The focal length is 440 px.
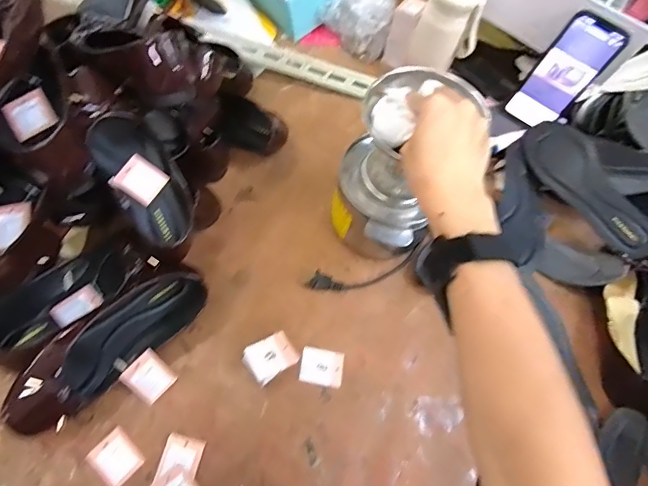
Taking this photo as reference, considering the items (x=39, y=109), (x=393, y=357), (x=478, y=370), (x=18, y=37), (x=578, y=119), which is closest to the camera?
(x=478, y=370)

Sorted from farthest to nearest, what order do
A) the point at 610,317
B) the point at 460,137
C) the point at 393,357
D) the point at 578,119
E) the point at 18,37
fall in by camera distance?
the point at 578,119, the point at 610,317, the point at 393,357, the point at 18,37, the point at 460,137

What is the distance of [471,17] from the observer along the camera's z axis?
0.654 metres

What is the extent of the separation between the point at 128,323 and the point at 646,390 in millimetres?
615

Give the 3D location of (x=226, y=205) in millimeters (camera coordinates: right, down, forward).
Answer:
(-141, -53, 613)

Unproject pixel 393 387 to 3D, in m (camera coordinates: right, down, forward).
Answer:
(0.082, 0.173, 0.530)

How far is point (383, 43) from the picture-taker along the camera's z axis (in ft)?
2.492

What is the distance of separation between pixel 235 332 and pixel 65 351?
0.191 metres

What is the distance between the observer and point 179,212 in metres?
0.507

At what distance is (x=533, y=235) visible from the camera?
25.54 inches

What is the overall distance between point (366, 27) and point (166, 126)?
40.3 cm

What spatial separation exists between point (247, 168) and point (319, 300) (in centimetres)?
23.2

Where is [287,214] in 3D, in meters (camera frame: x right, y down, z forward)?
(-0.053, -0.041, 0.620)

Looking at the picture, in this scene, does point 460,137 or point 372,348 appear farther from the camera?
point 372,348

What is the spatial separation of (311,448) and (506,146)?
1.738ft

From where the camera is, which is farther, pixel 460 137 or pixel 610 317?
pixel 610 317

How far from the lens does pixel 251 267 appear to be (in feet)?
1.897

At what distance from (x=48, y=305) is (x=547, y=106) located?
0.759 metres

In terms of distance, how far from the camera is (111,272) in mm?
535

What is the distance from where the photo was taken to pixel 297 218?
61.8 cm

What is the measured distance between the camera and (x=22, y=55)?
0.398 meters

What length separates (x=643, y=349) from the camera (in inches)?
22.40

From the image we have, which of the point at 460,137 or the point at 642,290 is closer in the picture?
the point at 460,137
